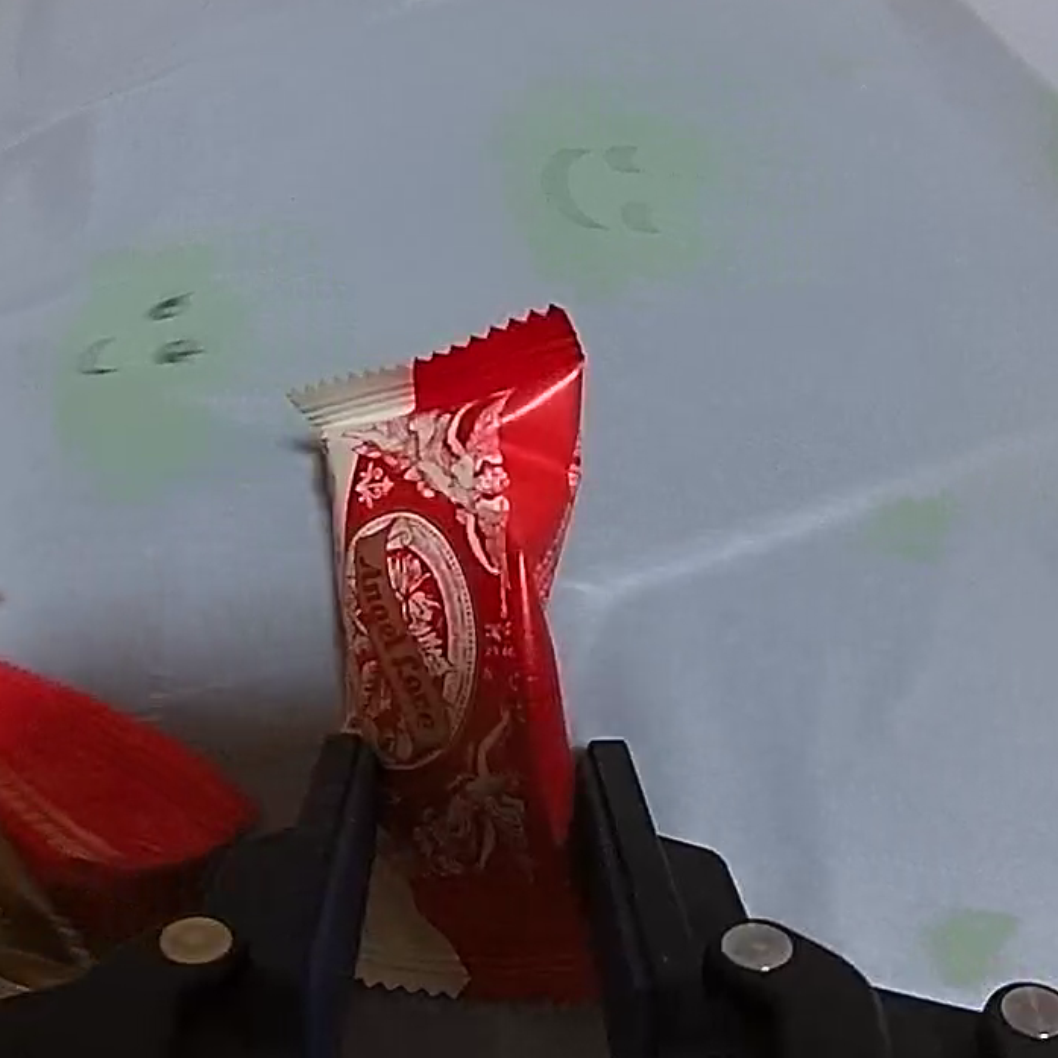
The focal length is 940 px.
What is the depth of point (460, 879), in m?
0.111
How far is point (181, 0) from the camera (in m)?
0.247
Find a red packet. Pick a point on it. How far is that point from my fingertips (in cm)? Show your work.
Where the fingertips would meet: at (478, 776), depth ≈ 12.9 cm
Red packet: at (448, 454), depth ≈ 12.5 cm
Forward = object depth - fingertip depth = 12.5 - 12.9 = -0.4 cm
Right of the fingertips ≈ -0.4 cm
Down from the fingertips ≈ -4.5 cm
Distance = √(forward² + right² + down²) = √((-0.4)² + (-0.4)² + (-4.5)²) = 4.5 cm
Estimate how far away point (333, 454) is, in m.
0.135
